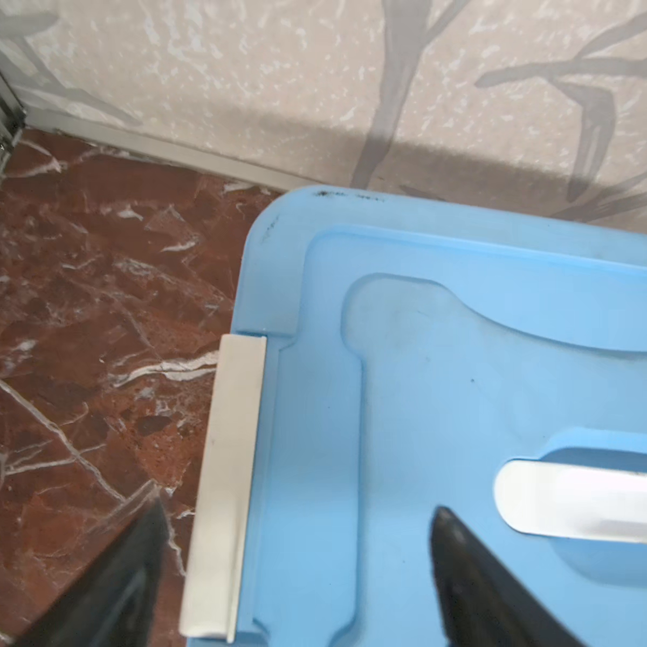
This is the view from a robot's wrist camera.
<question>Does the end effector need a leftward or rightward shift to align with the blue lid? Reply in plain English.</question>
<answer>Right, that's it.</answer>
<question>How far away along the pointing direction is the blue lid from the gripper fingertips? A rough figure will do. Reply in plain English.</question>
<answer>7 cm ahead.</answer>
